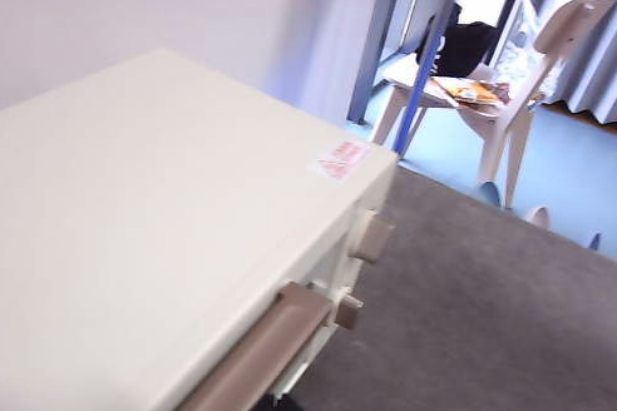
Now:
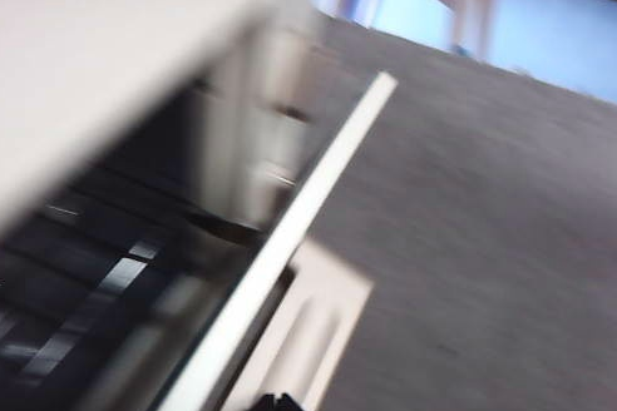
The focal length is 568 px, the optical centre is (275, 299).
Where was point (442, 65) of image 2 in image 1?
[470, 210]
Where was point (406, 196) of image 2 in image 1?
[437, 314]
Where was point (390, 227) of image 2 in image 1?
[422, 338]
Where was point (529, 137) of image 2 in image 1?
[539, 279]
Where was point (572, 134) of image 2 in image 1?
[575, 281]
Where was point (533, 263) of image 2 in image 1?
[536, 383]
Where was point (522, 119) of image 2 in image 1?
[534, 263]
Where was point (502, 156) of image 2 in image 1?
[516, 291]
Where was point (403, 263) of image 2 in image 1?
[430, 368]
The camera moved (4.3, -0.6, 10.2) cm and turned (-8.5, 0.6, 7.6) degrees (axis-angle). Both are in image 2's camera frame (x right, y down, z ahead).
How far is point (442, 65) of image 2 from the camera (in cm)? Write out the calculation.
Same point in image 1: (470, 210)
Lens distortion: small
With the camera's turn undone = (470, 210) rotated by (8.5, -0.6, -7.6) degrees = (451, 96)
Disparity in y = 96 − 65 = 31 px
Pixels from centre = 96 − 299 = -203 px
Depth = (focal length × move down − pixels from centre × move ahead) ÷ disparity = (568 × (-0.6) − (-203) × 10.2) ÷ 31 = (-340.8 − (-2070.6)) ÷ 31 = 1729.8 ÷ 31 = 55.8 cm
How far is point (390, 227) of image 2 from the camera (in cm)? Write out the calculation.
Same point in image 1: (422, 338)
Lens distortion: small
With the camera's turn undone = (422, 338) rotated by (8.5, -0.6, -7.6) degrees = (414, 234)
Disparity in x = 414 − 390 = 24 px
Pixels from centre = 414 − 275 = 139 px
Depth = (focal length × move right − pixels from centre × move ahead) ÷ disparity = (568 × 4.3 − 139 × 10.2) ÷ 24 = (2442.4 − 1417.8) ÷ 24 = 1024.6 ÷ 24 = 42.7 cm
